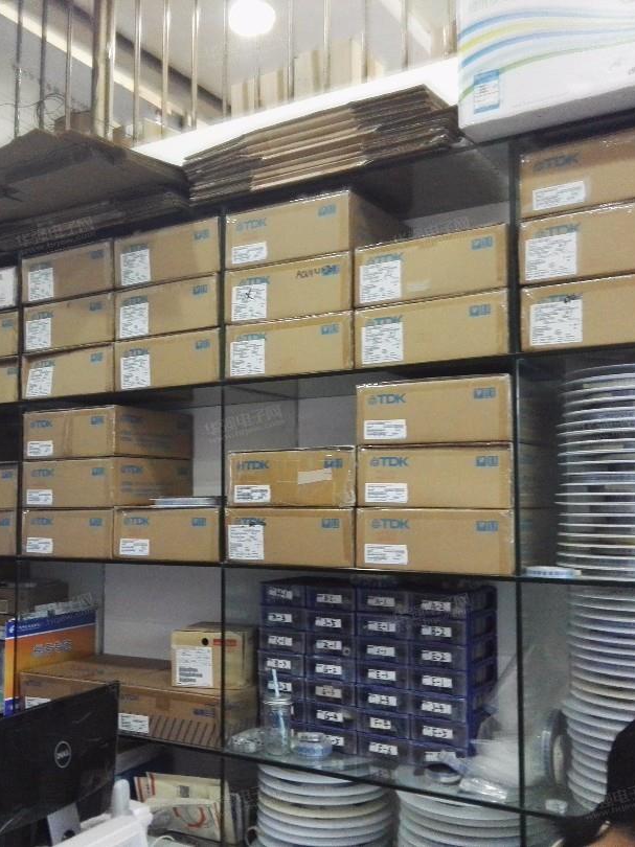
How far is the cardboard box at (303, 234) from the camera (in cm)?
237.3
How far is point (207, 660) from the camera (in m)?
2.42
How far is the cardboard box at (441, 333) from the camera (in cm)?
214.7
